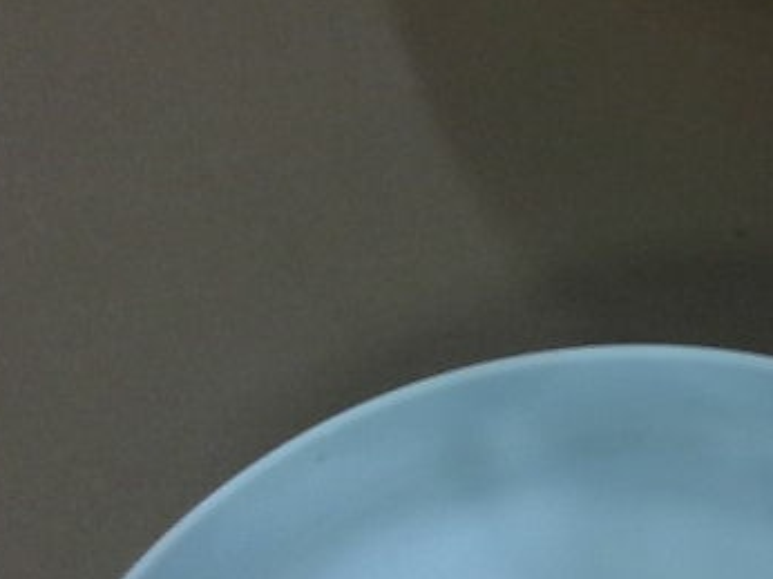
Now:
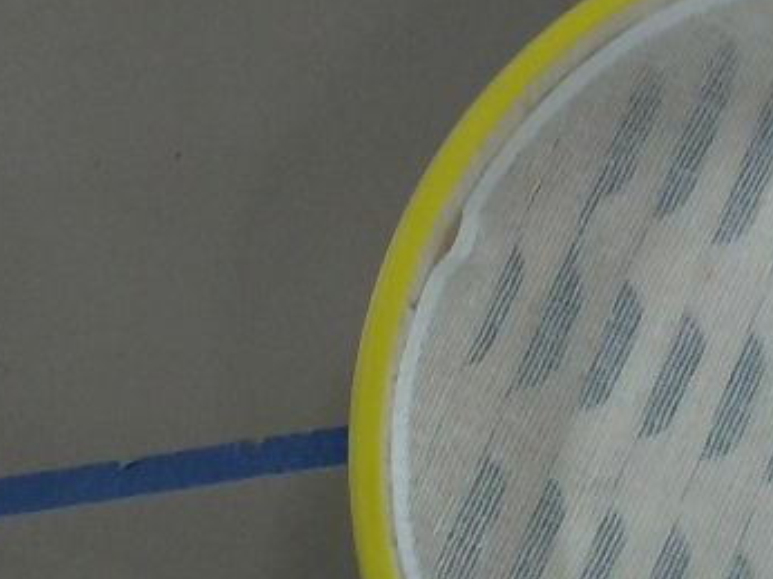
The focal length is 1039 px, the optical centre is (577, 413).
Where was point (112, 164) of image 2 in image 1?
out of view
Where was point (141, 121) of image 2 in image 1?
out of view
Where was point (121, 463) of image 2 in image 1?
out of view
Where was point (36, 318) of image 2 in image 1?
out of view
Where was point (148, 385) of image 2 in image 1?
out of view
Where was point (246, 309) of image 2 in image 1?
out of view
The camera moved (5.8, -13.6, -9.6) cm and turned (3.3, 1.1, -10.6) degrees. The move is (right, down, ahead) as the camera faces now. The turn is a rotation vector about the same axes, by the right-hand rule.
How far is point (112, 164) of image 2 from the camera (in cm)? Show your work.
Match in image 1: out of view, so can't triangulate
Estimated depth ≈ 27.0 cm
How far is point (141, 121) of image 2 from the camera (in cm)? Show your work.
Match in image 1: out of view, so can't triangulate
Estimated depth ≈ 27.1 cm
